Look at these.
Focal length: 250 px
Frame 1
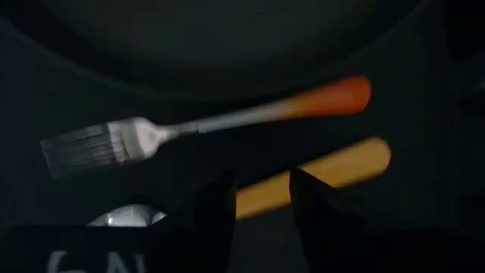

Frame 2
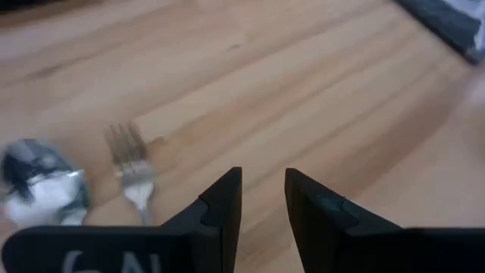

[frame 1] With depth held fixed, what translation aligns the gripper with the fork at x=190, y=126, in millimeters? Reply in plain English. Move the gripper 44 mm left and 10 mm up.
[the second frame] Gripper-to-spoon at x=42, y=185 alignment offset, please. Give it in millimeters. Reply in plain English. 131 mm left and 21 mm down, roughly.
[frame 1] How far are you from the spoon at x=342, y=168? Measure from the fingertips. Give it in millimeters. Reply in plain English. The spoon at x=342, y=168 is 74 mm away.
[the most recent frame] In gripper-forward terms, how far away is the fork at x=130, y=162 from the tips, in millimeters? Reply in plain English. 61 mm forward.
